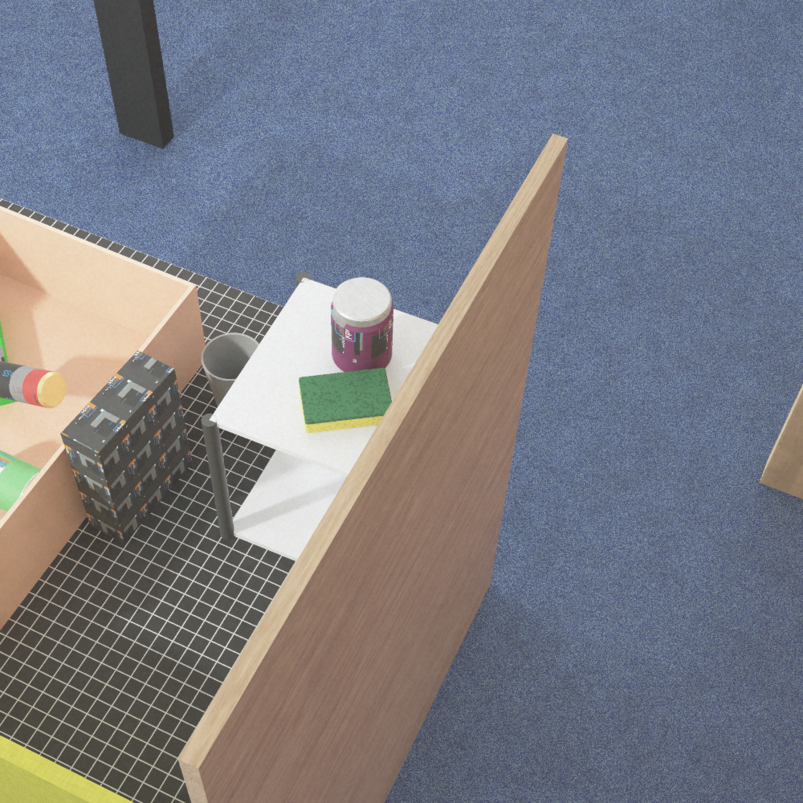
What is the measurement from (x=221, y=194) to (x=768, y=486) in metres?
1.45

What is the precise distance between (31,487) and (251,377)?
319mm

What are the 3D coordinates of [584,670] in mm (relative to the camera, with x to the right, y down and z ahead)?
(341, 499, 2336)

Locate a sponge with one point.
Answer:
[344, 399]

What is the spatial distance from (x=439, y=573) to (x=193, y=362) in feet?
1.63

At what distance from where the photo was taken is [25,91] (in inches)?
128.66

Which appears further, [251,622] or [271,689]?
[251,622]

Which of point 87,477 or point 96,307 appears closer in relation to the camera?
point 87,477

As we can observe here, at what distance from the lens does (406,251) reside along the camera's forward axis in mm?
2964

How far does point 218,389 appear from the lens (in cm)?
183.5

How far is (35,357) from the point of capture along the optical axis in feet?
6.42

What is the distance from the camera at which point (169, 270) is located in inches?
81.90

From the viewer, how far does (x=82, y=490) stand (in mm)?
1704

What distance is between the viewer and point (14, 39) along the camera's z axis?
3.40 meters

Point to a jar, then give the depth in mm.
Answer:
(361, 325), 1528 mm

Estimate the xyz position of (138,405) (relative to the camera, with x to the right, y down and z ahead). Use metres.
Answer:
(-0.342, 0.006, 1.633)

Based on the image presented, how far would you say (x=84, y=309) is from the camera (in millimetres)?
2020

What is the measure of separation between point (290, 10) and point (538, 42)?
0.70 m

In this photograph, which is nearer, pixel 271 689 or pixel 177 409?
pixel 271 689
